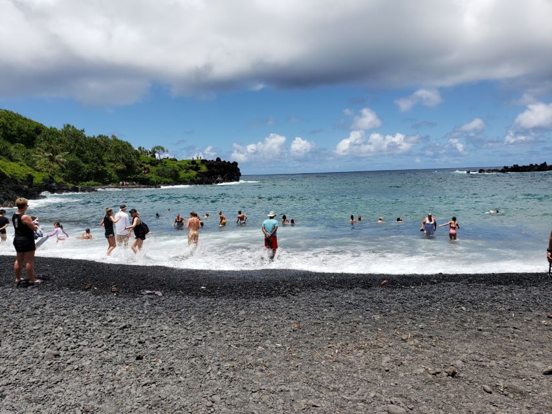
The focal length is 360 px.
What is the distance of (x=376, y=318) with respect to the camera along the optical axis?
690cm

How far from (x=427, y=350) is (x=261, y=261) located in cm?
811

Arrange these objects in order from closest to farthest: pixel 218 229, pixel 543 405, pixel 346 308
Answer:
1. pixel 543 405
2. pixel 346 308
3. pixel 218 229

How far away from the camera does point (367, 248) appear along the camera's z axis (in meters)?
16.0

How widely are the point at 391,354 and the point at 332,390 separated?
1.37m

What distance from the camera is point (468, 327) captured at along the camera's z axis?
21.3 ft

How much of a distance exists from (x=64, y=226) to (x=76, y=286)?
61.1ft

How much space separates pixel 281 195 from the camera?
64688 mm

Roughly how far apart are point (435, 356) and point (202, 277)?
685 centimetres

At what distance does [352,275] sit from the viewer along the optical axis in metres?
10.6

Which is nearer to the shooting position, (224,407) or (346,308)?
(224,407)

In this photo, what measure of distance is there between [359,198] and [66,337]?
46.4 metres

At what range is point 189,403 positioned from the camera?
14.7ft

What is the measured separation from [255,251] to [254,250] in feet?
2.14

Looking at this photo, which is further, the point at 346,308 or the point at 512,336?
the point at 346,308

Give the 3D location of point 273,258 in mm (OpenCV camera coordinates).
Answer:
(-97, 1935, 13555)

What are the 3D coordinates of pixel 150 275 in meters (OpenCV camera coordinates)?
(-3.70, 2.03, 10.62)

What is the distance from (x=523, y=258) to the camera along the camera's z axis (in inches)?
525

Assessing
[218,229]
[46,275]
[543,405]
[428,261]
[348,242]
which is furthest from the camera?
[218,229]

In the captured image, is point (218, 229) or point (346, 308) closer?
point (346, 308)

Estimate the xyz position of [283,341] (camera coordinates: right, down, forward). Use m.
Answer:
(0.12, 2.25, 6.04)

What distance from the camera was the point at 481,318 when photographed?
22.5ft

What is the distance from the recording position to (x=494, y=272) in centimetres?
1112
